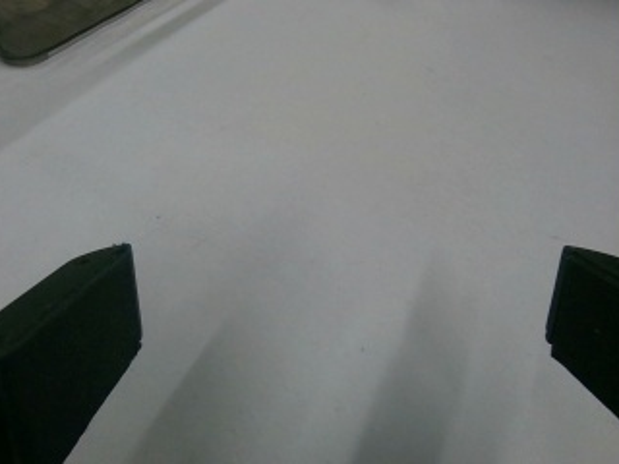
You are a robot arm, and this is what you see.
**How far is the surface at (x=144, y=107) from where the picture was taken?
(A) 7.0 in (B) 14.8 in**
A

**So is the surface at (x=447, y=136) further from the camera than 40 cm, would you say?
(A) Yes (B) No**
B

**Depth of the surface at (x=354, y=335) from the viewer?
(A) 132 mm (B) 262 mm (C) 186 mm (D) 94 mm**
A

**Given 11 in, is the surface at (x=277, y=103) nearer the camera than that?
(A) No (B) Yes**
B

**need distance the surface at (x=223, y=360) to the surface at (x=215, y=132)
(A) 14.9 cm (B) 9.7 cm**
B

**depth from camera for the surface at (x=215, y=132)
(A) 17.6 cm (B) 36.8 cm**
A

